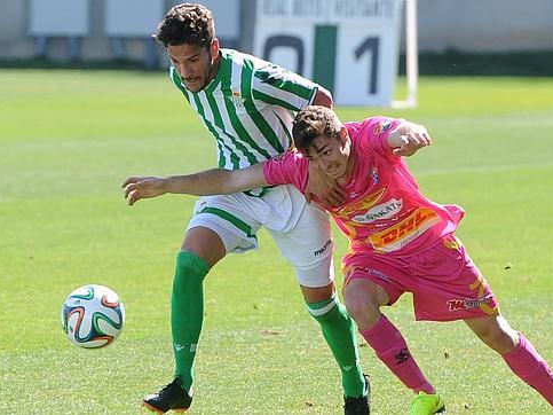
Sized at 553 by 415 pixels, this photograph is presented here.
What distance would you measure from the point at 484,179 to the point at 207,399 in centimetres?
1871

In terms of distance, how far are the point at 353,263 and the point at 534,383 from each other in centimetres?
96

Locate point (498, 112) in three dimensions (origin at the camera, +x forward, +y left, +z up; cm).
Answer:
(5030, -392, 167)

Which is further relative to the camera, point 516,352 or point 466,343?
point 466,343

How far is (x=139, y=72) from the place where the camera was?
252ft

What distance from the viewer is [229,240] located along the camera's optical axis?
43.7ft

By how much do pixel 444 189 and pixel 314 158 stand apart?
18.6 meters

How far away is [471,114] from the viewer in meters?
49.6

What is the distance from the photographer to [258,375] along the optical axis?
14.4 m

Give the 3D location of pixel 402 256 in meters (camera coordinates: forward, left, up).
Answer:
(12.23, -0.54, -0.21)

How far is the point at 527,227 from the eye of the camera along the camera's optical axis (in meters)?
25.0

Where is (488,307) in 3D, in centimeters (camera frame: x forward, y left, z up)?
(1212, -90, -43)

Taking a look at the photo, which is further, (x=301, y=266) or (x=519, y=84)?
(x=519, y=84)

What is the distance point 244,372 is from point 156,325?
2472 millimetres

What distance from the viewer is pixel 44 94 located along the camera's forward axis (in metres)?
57.5

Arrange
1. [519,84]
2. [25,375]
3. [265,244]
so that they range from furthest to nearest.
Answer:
[519,84] → [265,244] → [25,375]

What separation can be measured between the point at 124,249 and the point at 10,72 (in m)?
50.4

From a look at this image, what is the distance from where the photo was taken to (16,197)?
28503 mm

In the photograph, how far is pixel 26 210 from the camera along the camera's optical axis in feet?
88.0

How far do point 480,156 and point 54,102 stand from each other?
18327mm

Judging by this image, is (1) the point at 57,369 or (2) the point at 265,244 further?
(2) the point at 265,244

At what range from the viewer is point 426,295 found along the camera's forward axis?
39.9 feet

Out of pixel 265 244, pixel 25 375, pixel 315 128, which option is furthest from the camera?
pixel 265 244
